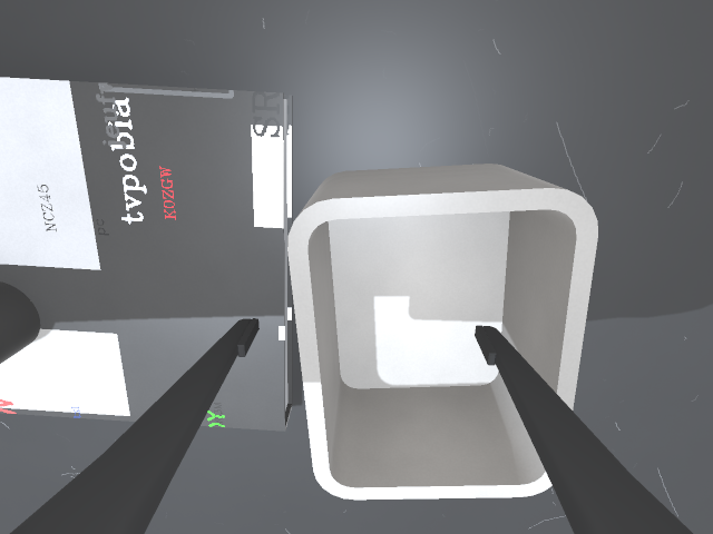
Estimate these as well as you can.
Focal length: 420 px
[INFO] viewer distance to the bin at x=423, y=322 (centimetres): 19
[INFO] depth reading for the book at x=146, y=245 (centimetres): 16
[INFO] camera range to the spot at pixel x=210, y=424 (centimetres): 19
